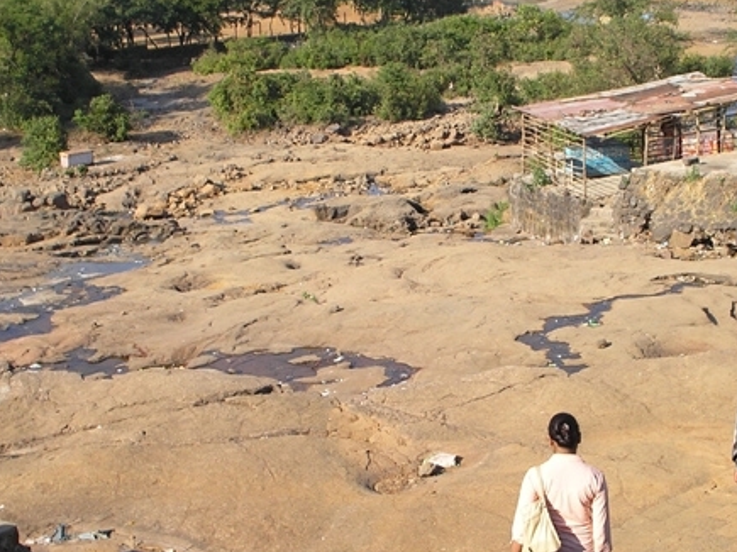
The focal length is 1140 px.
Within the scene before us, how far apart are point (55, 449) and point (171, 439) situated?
4.06 feet

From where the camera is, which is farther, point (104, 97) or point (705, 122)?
point (104, 97)

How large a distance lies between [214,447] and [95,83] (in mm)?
29680

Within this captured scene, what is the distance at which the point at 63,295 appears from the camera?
61.5ft

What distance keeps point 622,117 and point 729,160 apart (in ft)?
6.88

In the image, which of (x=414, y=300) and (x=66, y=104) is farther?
(x=66, y=104)

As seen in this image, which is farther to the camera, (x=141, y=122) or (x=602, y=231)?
(x=141, y=122)

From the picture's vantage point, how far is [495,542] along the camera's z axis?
7832mm

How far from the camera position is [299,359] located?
14.4m

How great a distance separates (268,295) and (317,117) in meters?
16.3

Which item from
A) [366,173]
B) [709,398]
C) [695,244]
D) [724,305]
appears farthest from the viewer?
[366,173]

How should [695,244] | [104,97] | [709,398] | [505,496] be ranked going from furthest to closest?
1. [104,97]
2. [695,244]
3. [709,398]
4. [505,496]

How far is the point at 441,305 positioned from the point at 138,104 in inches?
1005

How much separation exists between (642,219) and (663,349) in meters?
7.13

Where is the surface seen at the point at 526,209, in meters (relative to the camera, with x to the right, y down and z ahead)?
(3.01, -1.28, 21.56)

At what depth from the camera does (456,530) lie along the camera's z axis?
8.09 m

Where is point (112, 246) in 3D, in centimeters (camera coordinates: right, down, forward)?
(-493, -57, 2242)

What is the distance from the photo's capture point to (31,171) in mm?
29400

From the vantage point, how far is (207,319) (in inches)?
637

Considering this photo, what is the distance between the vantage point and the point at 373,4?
163 feet

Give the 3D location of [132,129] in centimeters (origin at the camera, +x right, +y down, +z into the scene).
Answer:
(-687, -429, 3391)

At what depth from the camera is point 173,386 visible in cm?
1254

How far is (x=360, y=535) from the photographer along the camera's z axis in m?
8.40
